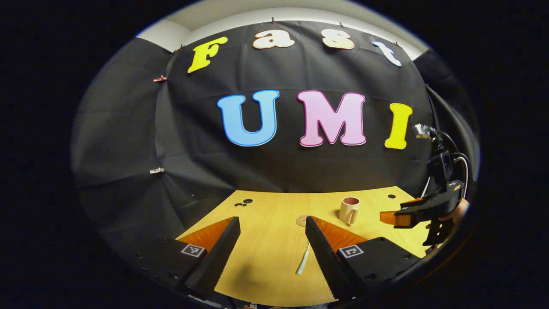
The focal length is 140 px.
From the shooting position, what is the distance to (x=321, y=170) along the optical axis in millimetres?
698

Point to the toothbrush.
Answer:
(304, 259)

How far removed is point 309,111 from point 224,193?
2.356 ft

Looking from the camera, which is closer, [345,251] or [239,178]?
[345,251]

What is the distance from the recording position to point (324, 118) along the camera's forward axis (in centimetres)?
61.7

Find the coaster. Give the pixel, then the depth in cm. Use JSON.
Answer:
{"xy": [302, 220], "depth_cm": 51.1}

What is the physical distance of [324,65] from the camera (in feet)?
1.806

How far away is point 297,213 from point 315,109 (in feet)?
1.857

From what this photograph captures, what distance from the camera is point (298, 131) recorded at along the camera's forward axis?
2.144 feet

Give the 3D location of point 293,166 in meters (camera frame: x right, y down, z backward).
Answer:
(0.102, 0.057, -0.715)

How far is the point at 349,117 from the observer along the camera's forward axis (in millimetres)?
596

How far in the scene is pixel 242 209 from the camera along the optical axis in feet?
2.019

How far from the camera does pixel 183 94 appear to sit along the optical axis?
0.675 meters

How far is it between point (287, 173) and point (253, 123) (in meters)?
0.344

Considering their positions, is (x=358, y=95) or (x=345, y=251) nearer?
(x=345, y=251)

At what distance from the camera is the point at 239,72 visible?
2.053ft

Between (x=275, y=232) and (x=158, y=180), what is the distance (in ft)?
2.297

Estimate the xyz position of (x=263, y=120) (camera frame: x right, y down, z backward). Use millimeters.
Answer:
(-49, -201, -654)

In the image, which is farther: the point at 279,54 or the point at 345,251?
the point at 279,54
